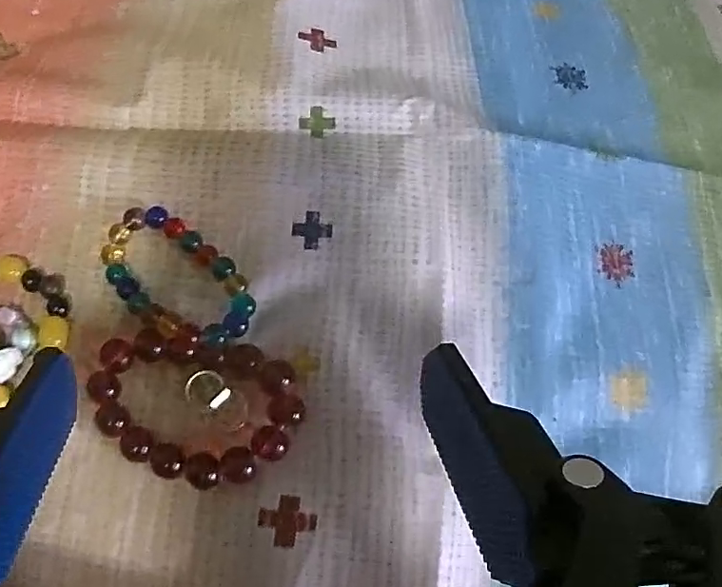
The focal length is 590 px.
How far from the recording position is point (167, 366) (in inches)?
8.30

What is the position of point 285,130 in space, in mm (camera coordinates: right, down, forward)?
(-33, -73, 255)

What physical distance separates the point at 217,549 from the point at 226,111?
0.618 feet

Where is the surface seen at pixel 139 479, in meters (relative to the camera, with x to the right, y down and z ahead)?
(-0.077, 0.070, 0.195)

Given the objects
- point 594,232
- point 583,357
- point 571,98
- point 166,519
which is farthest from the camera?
point 571,98

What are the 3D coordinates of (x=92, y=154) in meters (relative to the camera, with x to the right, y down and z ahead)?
(-0.120, -0.061, 0.238)

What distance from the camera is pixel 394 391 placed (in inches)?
8.56

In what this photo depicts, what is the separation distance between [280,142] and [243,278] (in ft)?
0.221

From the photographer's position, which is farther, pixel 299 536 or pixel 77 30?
pixel 77 30

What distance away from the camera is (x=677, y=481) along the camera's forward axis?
22.0cm

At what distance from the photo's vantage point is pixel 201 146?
247mm

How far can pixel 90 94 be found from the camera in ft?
0.826

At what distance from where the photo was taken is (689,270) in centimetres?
26.0

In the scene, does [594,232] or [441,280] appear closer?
[441,280]

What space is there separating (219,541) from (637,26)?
37.9 centimetres

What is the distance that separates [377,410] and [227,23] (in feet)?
0.691

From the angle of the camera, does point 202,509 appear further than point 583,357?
No

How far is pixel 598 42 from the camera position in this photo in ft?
1.041

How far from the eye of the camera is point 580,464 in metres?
0.081

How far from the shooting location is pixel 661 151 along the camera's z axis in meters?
0.288

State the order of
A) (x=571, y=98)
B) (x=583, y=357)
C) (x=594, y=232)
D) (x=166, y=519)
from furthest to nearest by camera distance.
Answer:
1. (x=571, y=98)
2. (x=594, y=232)
3. (x=583, y=357)
4. (x=166, y=519)

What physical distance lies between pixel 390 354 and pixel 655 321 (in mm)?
128

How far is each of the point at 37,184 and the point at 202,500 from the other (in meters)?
0.156
